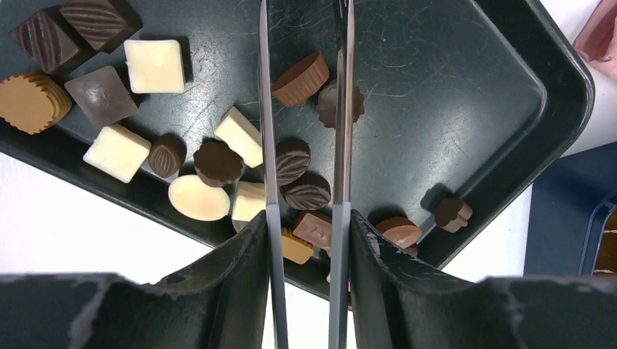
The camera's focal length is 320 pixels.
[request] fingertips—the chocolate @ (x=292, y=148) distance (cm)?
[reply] Estimated at 6.7 cm.
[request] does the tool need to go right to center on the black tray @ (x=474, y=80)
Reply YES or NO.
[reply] YES
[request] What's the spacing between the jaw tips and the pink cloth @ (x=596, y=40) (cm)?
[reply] I'd put it at 21.9 cm.
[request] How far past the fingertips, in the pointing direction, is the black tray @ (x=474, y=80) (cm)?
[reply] That'd be 10.5 cm.
